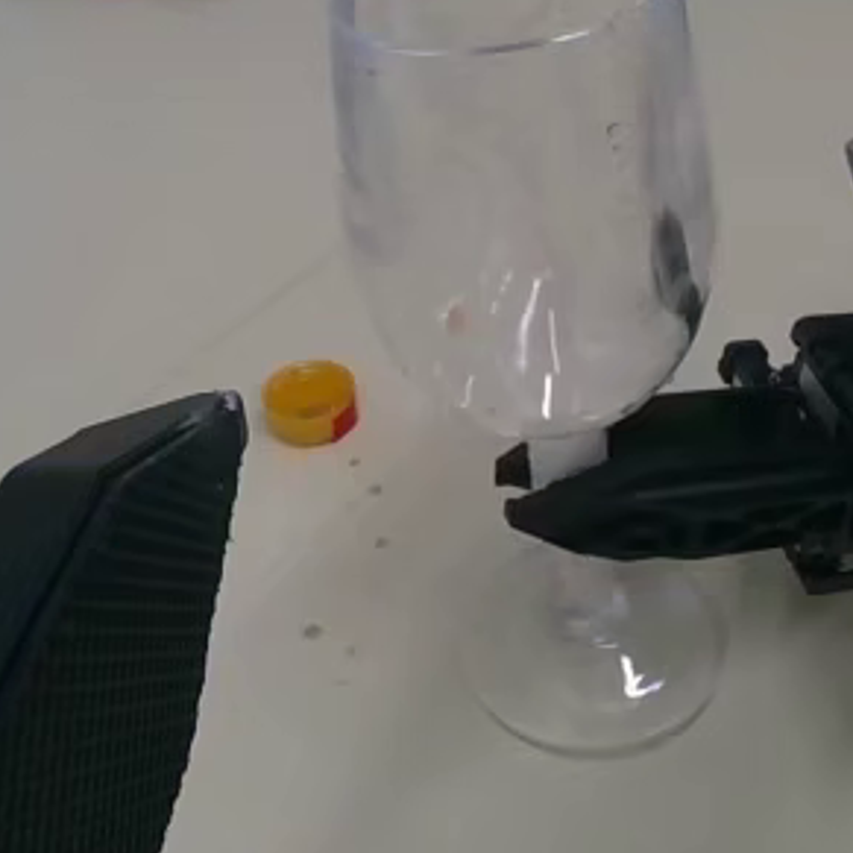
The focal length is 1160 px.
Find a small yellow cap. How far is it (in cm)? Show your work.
Pixel: (309, 405)
Opposite edges: (262, 404), (356, 404)
Apparent span = 356 - 262 = 94 px
True span ≈ 2.9 cm
Distance = focal length · true span / apparent span = 1160 · 2.9 / 94 = 35.8 cm
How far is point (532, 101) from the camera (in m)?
0.18
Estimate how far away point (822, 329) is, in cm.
25.7
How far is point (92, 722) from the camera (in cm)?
6.9
